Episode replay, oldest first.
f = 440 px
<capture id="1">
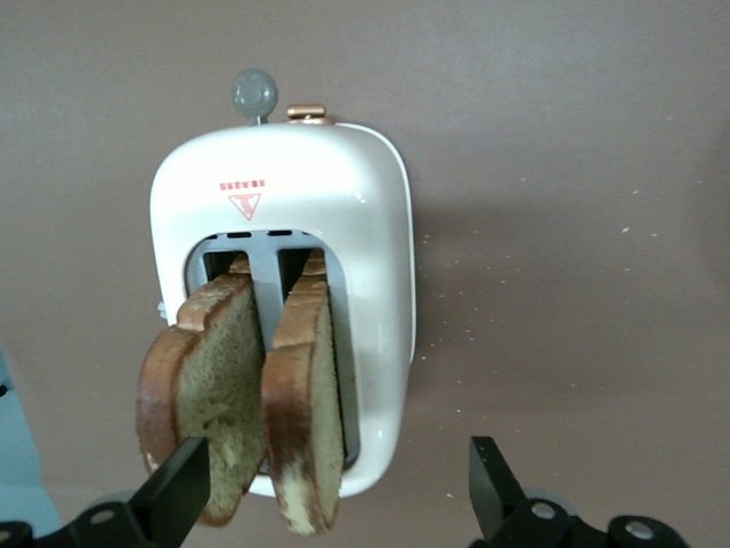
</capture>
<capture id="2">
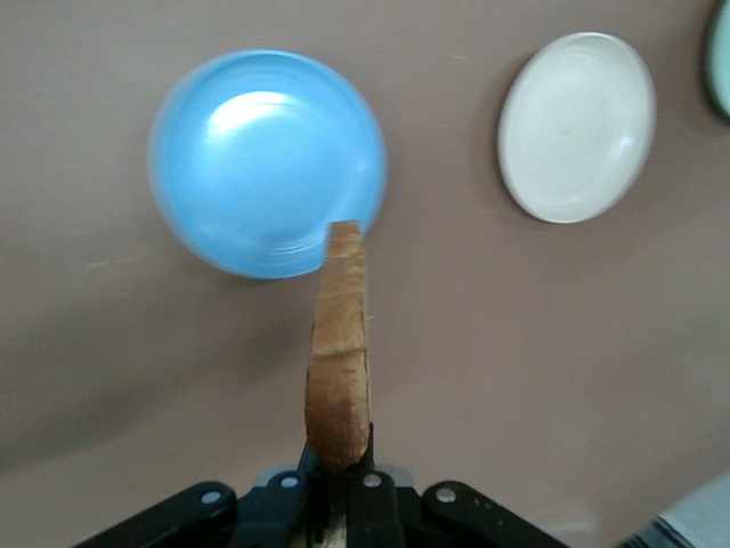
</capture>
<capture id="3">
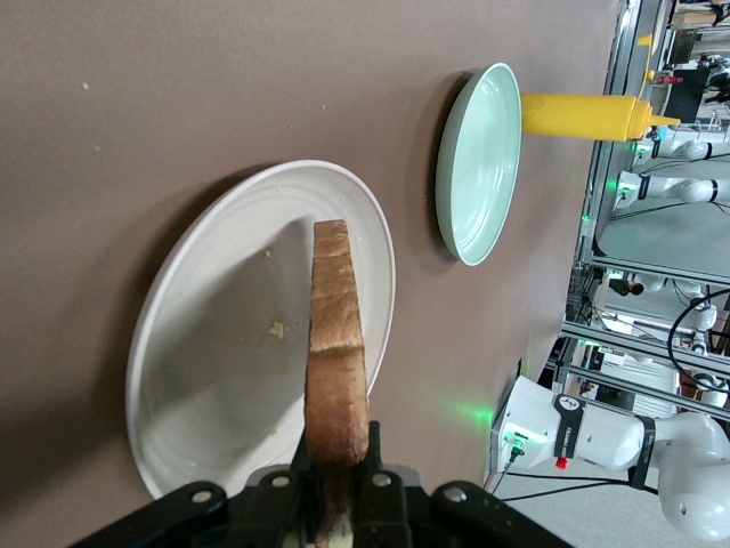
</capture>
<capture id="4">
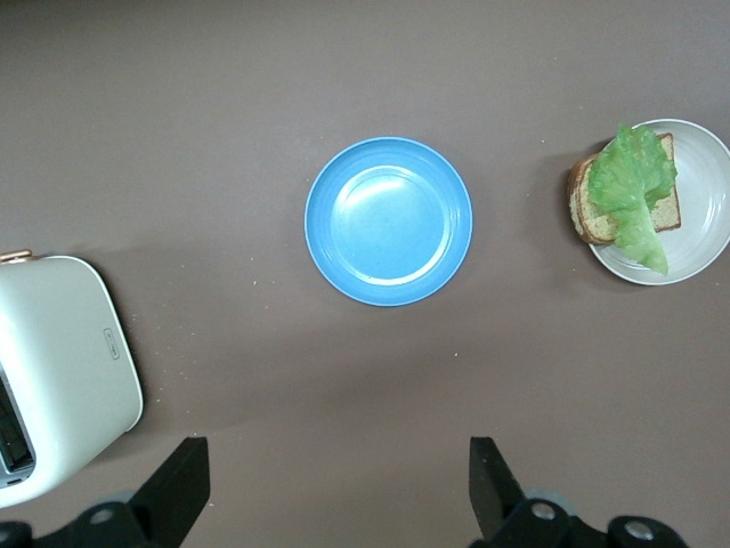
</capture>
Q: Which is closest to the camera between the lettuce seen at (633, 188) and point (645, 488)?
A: I'd say the lettuce seen at (633, 188).
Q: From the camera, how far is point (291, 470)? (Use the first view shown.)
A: Estimated at 0.171 metres.
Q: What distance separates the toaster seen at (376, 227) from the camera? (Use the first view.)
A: The depth is 0.218 metres.
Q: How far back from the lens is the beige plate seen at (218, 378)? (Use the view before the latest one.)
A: About 0.221 metres.
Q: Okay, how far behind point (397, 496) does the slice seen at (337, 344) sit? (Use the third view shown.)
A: About 0.025 metres further away.
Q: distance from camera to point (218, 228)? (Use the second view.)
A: Around 0.407 metres.
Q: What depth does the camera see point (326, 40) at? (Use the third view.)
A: 0.252 metres.
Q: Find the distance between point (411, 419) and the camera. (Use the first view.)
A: Approximately 0.430 metres.
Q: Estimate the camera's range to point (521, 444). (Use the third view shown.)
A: Approximately 0.881 metres.
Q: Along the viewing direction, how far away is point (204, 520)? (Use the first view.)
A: Roughly 0.199 metres.
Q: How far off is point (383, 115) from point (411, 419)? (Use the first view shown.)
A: About 0.279 metres apart.
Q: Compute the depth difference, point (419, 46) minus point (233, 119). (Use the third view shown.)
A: Roughly 0.130 metres farther from the camera.
